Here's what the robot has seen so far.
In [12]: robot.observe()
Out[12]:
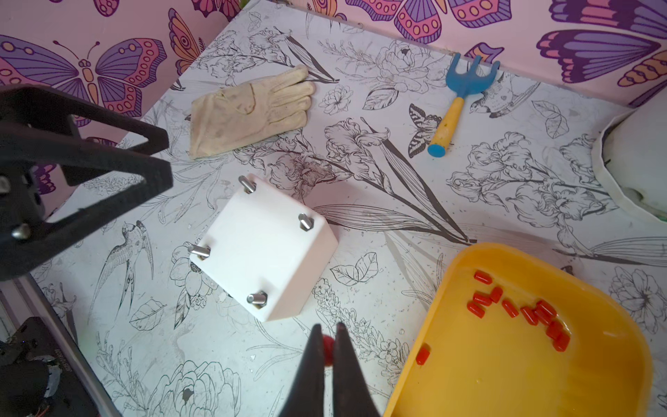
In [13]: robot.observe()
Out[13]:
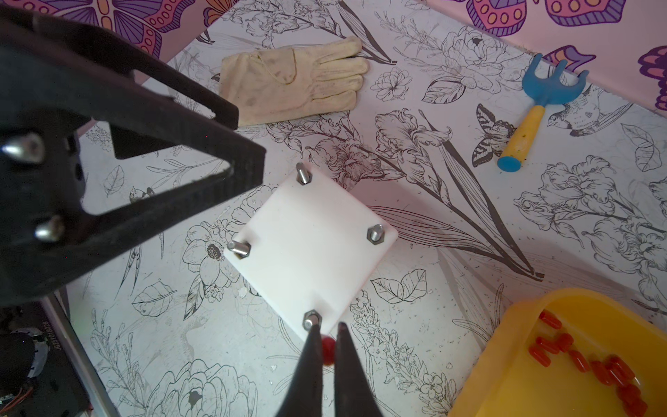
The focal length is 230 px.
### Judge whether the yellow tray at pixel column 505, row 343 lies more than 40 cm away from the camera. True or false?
False

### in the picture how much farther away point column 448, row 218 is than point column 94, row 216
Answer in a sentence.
The extra depth of point column 448, row 218 over point column 94, row 216 is 22.2 cm.

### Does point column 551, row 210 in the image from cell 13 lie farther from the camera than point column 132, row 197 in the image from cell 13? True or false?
False

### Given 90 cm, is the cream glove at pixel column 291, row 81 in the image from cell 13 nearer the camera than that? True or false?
True

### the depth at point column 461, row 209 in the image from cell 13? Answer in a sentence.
The image puts point column 461, row 209 in the image from cell 13 at a depth of 30.0 cm.

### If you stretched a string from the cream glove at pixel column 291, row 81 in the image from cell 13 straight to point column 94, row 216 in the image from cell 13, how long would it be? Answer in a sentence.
Between the cream glove at pixel column 291, row 81 in the image from cell 13 and point column 94, row 216 in the image from cell 13, the distance is 36.2 cm.

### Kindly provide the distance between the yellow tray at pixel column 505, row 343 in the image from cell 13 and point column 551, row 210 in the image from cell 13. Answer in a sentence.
A string stretched from the yellow tray at pixel column 505, row 343 in the image from cell 13 to point column 551, row 210 in the image from cell 13 would measure 17.6 cm.

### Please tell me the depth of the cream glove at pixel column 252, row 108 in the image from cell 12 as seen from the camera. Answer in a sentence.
Seen from the camera, the cream glove at pixel column 252, row 108 in the image from cell 12 lies at a depth of 44.2 cm.

